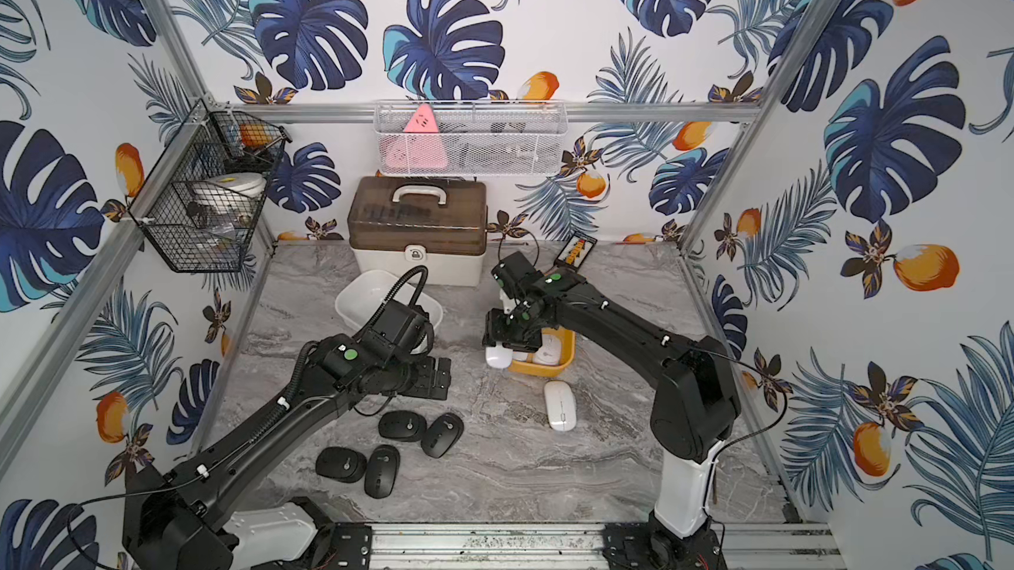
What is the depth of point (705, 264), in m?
1.204
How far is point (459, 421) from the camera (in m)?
0.898
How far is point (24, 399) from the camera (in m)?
0.519
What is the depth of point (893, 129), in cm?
67.3
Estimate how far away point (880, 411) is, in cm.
68.5
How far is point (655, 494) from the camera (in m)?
0.821
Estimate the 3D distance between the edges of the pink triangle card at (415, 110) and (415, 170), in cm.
11.9
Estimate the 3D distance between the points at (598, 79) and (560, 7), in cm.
17.1
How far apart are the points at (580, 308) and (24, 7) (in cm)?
82.7
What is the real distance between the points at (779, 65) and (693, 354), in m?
0.734
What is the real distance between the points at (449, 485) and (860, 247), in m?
0.821
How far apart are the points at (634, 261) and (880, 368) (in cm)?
58.3
